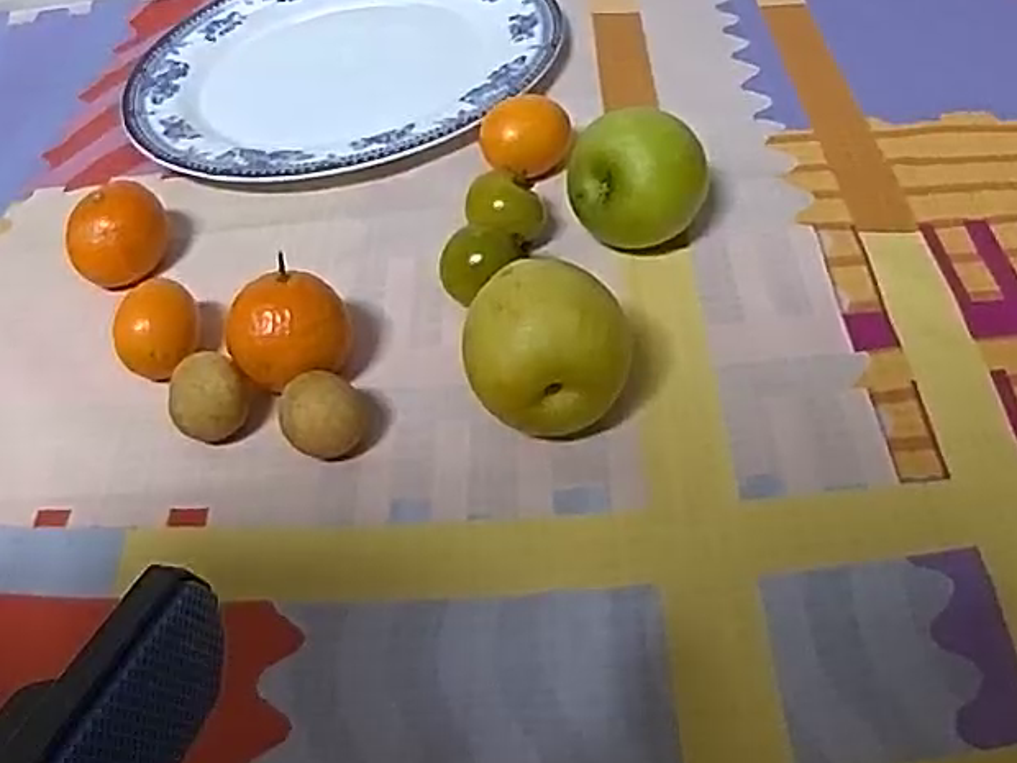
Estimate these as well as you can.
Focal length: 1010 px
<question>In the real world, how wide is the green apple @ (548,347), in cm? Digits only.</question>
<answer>4.9</answer>
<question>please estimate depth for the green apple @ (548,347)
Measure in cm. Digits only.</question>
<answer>27.6</answer>
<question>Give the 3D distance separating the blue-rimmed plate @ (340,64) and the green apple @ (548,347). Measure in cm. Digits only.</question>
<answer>26.8</answer>
